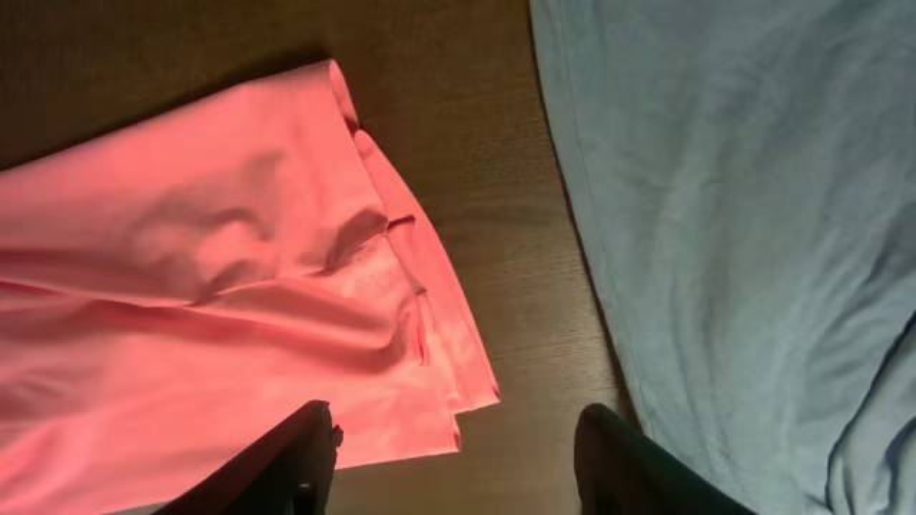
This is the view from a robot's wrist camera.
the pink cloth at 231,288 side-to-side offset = Left 12.0 cm.
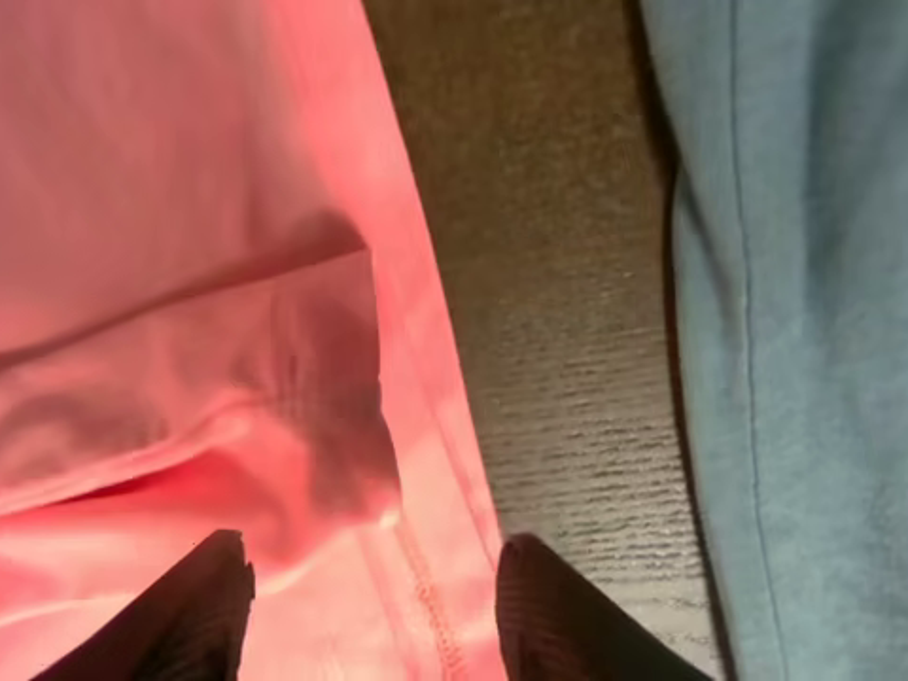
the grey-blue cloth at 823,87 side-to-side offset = Right 8.5 cm.
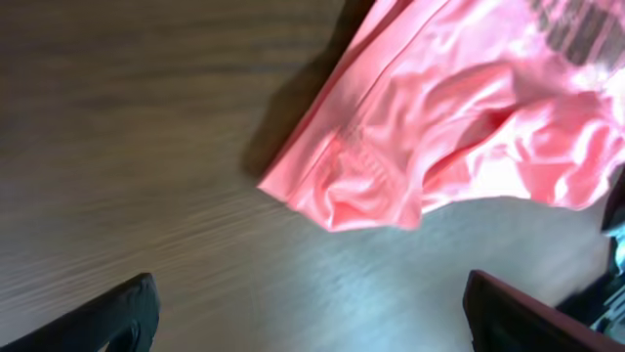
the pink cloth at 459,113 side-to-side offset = Right 9.7 cm.
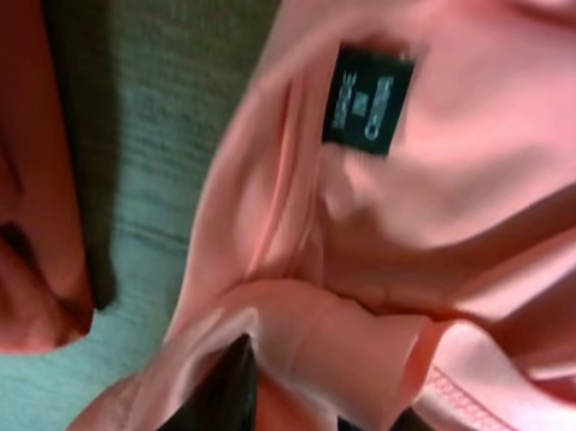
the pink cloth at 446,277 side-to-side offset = Right 3.1 cm.
